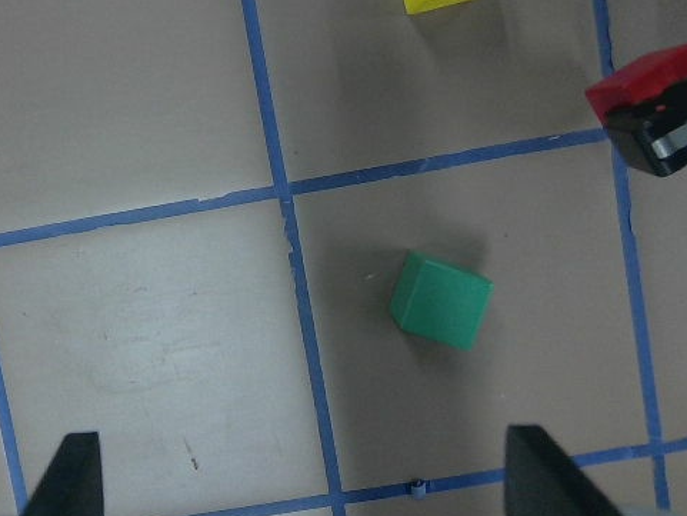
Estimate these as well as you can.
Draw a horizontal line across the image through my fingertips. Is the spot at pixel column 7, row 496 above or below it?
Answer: below
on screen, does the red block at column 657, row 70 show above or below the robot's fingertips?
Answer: above
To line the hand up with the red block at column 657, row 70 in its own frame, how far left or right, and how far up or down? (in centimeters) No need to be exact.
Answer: right: 23 centimeters, up: 11 centimeters
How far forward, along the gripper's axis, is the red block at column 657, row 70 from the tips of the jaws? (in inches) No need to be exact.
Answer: 10 inches
